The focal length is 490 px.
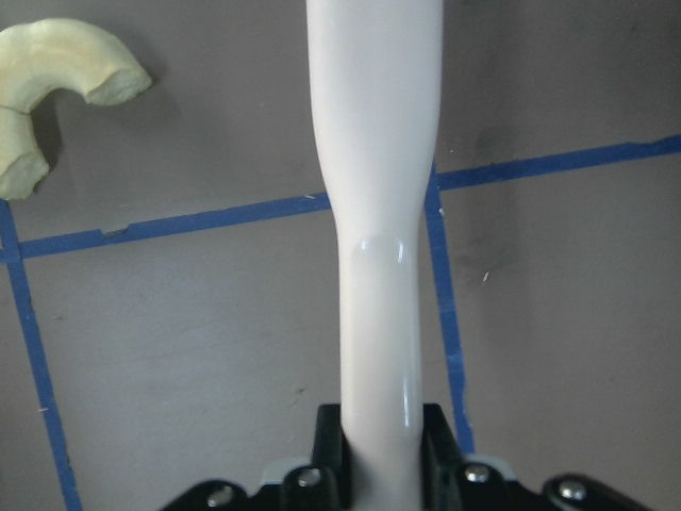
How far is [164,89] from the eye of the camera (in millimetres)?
276

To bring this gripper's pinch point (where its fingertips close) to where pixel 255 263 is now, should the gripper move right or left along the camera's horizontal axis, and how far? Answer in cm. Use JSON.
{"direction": "left", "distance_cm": 6.2}

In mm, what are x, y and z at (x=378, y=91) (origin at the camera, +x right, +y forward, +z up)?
(10, 141, 48)

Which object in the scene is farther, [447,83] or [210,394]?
[210,394]

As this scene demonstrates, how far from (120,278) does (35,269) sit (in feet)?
0.165

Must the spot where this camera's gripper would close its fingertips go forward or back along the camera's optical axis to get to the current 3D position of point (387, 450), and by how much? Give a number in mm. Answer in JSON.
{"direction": "back", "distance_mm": 23}

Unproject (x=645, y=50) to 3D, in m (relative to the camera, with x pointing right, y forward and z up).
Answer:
(0.167, 0.271, 0.114)

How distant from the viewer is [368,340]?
0.459 feet

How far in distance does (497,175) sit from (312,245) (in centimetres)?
11.3

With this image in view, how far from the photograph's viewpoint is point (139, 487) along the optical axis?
1.000ft

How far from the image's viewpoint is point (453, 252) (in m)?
0.286

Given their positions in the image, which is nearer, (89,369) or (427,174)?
(427,174)

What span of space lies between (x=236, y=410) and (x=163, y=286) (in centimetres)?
8.6

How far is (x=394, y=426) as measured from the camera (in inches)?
5.44

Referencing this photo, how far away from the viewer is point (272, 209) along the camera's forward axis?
0.283 meters

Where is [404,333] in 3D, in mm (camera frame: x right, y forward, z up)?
(18, 142, -22)

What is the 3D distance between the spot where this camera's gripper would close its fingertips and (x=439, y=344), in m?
0.140

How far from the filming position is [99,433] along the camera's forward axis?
0.300 meters

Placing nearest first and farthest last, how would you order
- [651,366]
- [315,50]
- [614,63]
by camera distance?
[315,50], [614,63], [651,366]

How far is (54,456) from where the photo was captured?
0.301 metres

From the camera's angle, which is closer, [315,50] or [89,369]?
[315,50]

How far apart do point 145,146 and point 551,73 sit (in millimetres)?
231

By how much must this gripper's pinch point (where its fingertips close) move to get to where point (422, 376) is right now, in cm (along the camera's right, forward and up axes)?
(3.6, 13.5, -1.3)

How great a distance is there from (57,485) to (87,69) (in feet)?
0.814

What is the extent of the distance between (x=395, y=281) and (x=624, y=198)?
0.205 meters

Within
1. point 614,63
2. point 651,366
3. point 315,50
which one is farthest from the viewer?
point 651,366

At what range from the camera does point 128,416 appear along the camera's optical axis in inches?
11.77
